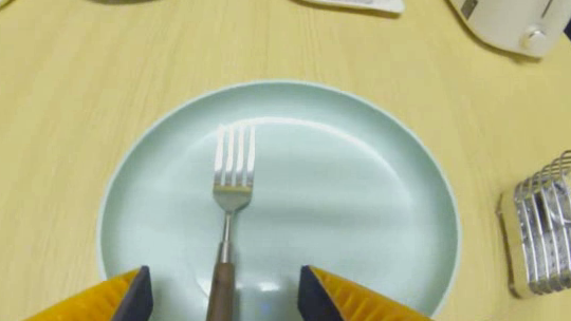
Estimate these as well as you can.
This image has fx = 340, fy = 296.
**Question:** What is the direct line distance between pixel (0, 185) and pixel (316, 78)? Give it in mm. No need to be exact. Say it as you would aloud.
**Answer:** Two hundred fifty-nine millimetres.

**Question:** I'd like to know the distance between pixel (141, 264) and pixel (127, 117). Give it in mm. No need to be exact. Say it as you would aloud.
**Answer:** One hundred twenty-two millimetres.

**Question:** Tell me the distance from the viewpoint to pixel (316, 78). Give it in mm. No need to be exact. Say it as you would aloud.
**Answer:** Two hundred sixty millimetres.

